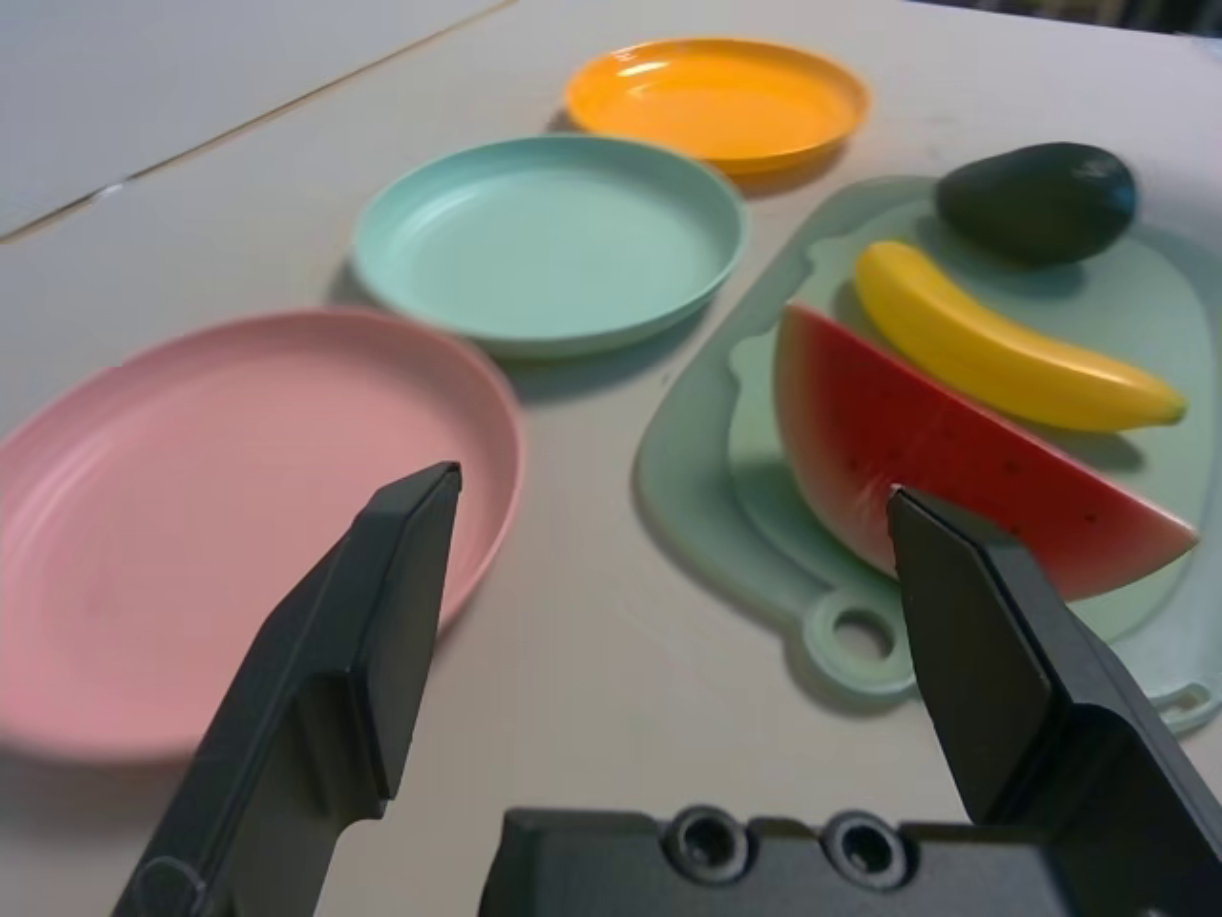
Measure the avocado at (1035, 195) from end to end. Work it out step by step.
True size ≈ 5.9 cm
Endpoints: (1026, 147), (1049, 263)
Size in the image = √((1049 − 1026)² + (263 − 147)²) = 118 px
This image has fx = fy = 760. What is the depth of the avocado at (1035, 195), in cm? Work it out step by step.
Depth = focal length × true size ÷ size in the image = 760 × 5.9 ÷ 118 = 38.0 cm
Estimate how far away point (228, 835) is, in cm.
6.3
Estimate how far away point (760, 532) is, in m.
0.268
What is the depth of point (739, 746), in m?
0.219
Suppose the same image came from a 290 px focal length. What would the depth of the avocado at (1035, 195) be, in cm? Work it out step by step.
Depth = focal length × true size ÷ size in the image = 290 × 5.9 ÷ 118 = 14.5 cm
